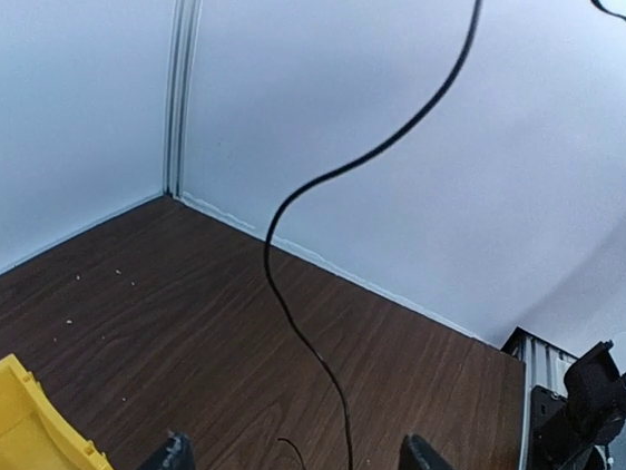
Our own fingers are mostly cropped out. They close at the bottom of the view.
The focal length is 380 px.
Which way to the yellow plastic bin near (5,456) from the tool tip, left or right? That's left.
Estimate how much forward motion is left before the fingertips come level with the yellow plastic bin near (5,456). 8.2 cm ahead.
